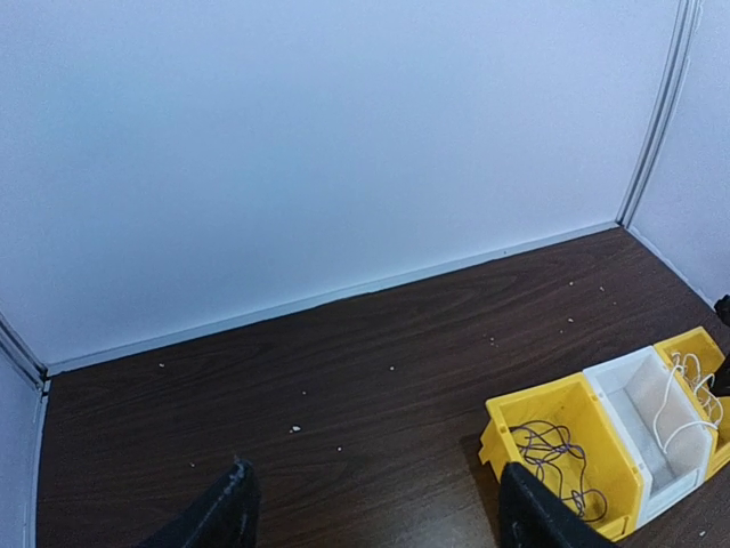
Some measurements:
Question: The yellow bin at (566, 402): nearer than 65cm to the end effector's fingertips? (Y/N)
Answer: Y

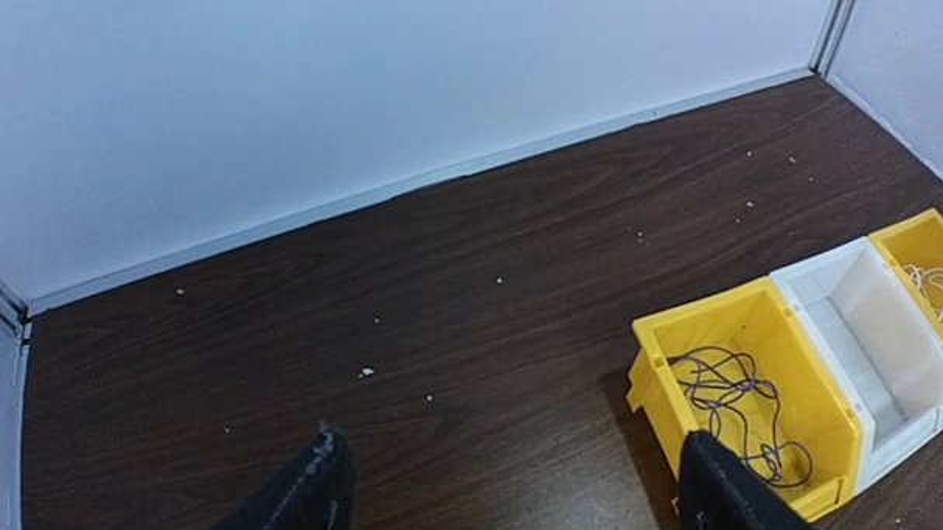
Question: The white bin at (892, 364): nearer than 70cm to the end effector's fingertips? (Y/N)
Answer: Y

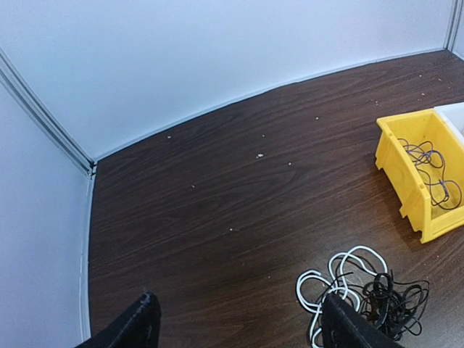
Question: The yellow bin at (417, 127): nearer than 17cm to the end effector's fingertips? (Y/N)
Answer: N

